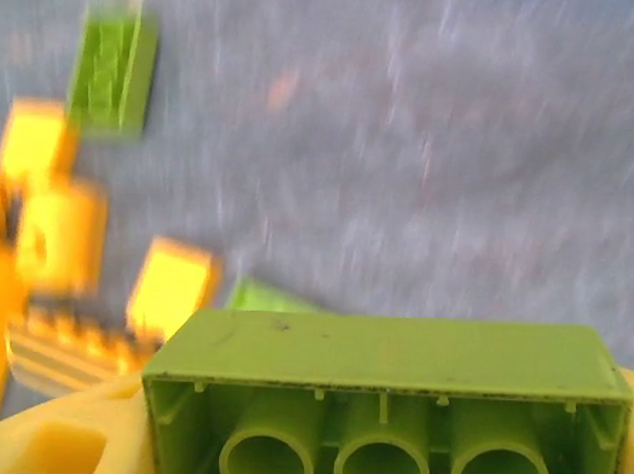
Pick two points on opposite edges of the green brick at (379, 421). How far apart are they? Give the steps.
Real size ≈ 6.3 cm
Edge pixels: (151, 421), (627, 421)
Size in pixels = 627 − 151 = 476 px
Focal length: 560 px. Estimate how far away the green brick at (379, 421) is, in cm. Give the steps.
Depth = focal length × real size ÷ size in pixels = 560 × 6.3 ÷ 476 = 7.4 cm
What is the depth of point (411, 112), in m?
0.285
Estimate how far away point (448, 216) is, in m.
0.269
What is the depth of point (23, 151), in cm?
28.7
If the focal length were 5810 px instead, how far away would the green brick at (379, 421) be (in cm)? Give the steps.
Depth = focal length × real size ÷ size in pixels = 5810 × 6.3 ÷ 476 = 76.9 cm
